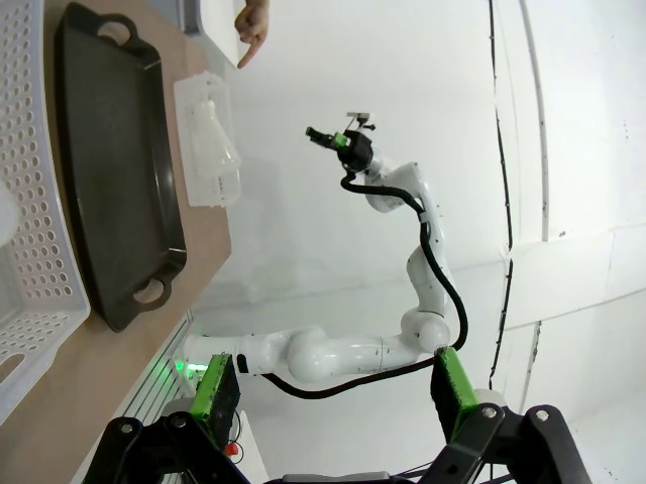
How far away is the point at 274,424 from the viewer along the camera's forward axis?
190.1 cm

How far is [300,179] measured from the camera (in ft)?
5.184

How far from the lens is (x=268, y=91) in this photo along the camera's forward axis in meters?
1.457

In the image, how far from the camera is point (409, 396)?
1853 millimetres

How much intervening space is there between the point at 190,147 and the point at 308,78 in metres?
0.940

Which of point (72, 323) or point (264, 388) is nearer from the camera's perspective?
point (72, 323)

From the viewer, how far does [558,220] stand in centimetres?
159.6

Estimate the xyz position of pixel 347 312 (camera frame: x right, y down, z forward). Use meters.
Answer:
(0.123, 0.319, 1.777)

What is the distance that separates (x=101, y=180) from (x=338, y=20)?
1.370m

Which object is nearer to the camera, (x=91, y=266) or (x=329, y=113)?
(x=91, y=266)

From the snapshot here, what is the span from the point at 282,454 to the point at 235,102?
195.5cm

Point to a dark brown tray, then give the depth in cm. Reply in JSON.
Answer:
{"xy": [117, 162], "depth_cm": 44.2}

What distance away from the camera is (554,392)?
6.403ft

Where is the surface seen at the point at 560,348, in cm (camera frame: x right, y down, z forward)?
(144.3, 61.4, 183.7)

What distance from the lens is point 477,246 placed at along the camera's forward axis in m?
1.651

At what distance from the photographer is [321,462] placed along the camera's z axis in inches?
78.70

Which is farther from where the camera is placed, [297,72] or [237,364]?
[297,72]

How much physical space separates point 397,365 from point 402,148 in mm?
956
